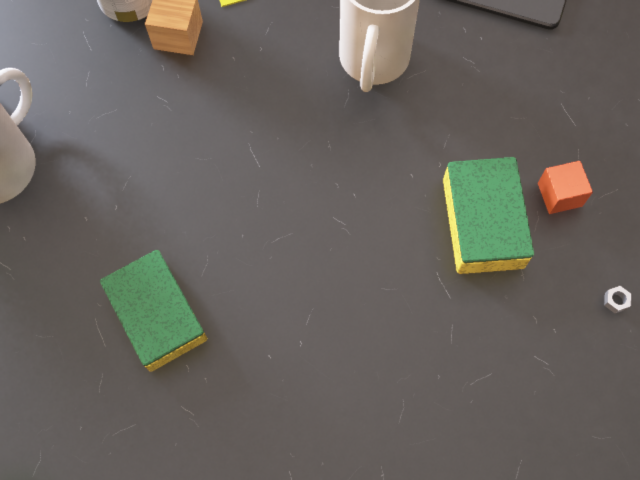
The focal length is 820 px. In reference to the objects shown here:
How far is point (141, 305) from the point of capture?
0.683m

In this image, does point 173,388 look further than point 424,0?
No

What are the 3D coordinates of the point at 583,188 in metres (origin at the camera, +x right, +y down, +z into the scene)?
(0.230, -0.045, 0.714)

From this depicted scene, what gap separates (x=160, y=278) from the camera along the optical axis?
691 millimetres

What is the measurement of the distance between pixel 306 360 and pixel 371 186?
0.566 ft

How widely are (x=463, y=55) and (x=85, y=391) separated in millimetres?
471

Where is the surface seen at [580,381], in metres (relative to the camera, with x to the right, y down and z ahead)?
(0.218, 0.119, 0.685)

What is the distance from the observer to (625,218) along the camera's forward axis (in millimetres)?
737

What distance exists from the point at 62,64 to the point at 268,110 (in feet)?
0.689

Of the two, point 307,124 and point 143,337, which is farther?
point 307,124

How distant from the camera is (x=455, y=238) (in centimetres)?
71.3

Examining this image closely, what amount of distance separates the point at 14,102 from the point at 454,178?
42.5cm

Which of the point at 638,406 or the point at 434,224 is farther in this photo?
the point at 434,224

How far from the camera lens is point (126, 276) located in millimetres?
692

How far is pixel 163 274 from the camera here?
0.693 metres

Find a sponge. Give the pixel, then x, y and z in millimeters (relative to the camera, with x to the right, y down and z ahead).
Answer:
[153, 310], at (-139, 59, 681)

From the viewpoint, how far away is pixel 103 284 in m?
0.690

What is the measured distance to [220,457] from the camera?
665 mm
